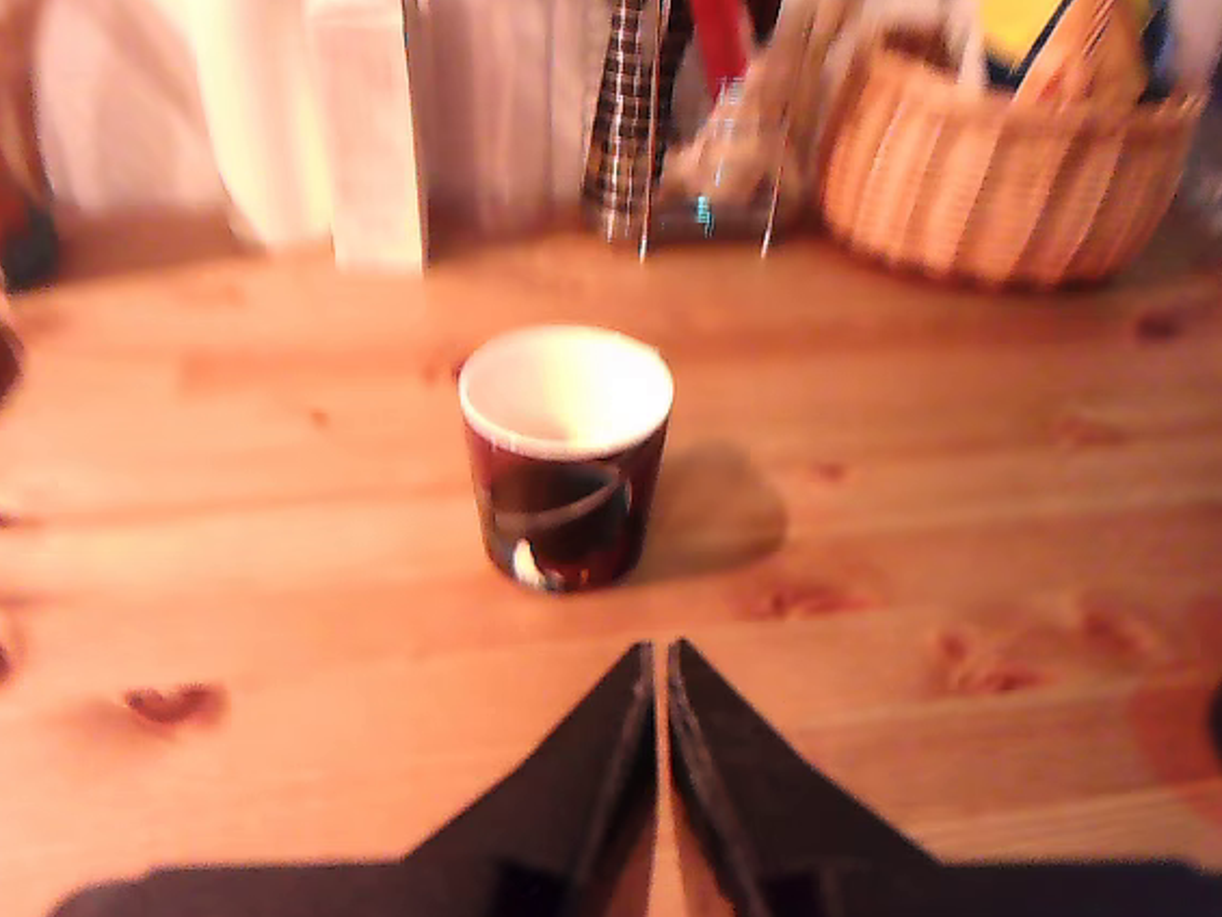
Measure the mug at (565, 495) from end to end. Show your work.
True size ≈ 10.9 cm
Edge pixels: (565, 325), (565, 591)
Apparent size = 591 − 325 = 266 px
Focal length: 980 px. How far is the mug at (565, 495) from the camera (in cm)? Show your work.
Distance = focal length × true size ÷ apparent size = 980 × 10.9 ÷ 266 = 40.2 cm
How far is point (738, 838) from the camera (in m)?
0.083
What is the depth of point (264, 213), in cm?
60.2
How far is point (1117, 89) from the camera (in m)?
0.554
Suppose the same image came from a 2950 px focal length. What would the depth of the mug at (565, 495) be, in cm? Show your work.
Distance = focal length × true size ÷ apparent size = 2950 × 10.9 ÷ 266 = 120.9 cm
